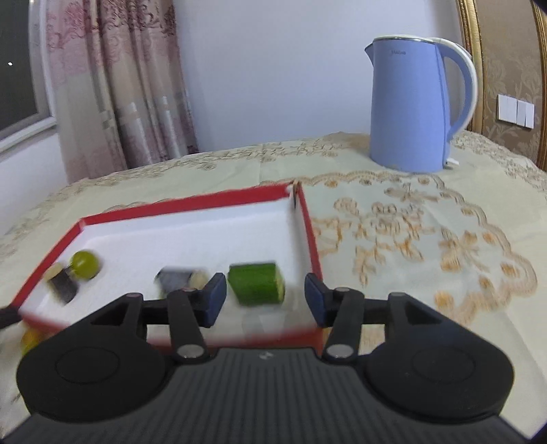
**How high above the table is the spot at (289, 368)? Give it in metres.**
Relative to the table, the height of the spot at (289, 368) is 0.101 m.

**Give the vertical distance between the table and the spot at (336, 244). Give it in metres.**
Relative to the table, the height of the spot at (336, 244) is 0.000 m.

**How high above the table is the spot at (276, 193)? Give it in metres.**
The spot at (276, 193) is 0.027 m above the table.

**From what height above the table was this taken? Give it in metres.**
The camera is 0.158 m above the table.

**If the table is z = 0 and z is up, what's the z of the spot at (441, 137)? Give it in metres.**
Relative to the table, the height of the spot at (441, 137) is 0.057 m.

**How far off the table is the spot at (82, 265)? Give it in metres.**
Measured up from the table, the spot at (82, 265) is at 0.024 m.

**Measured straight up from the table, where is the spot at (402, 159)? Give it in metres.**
Relative to the table, the height of the spot at (402, 159) is 0.017 m.

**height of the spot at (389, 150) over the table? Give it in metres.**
The spot at (389, 150) is 0.026 m above the table.

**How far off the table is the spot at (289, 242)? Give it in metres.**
The spot at (289, 242) is 0.000 m above the table.

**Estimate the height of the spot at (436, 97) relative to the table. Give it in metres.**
Measured up from the table, the spot at (436, 97) is at 0.125 m.

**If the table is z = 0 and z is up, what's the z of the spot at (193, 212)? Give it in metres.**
The spot at (193, 212) is 0.018 m above the table.

